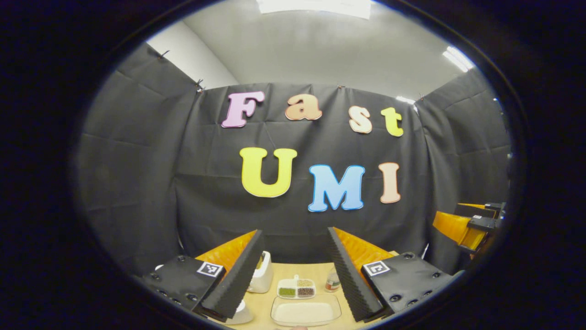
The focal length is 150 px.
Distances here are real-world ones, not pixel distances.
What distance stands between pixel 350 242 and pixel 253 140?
72.7 cm

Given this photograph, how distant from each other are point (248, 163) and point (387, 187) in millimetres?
784

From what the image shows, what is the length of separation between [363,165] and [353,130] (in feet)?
0.750

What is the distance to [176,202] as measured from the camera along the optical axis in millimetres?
674

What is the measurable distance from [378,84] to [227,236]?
9.380 feet

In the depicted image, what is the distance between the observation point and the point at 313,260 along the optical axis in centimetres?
67.6

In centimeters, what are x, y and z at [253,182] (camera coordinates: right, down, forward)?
(-20.5, 8.0, 71.4)

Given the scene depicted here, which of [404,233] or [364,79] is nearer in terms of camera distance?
[404,233]

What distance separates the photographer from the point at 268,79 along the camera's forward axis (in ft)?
6.797

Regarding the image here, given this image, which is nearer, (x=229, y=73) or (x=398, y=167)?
(x=398, y=167)

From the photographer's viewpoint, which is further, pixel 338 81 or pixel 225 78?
pixel 338 81

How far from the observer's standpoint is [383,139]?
0.756 meters

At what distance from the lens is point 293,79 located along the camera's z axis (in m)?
2.046

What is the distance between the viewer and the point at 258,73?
1914mm

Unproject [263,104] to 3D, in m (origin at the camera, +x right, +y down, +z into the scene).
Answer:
(-0.180, -0.421, 0.762)

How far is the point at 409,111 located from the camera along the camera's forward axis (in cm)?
76.9

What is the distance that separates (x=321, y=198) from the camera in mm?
713

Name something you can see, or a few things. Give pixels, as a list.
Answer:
- rice cooker [263, 277]
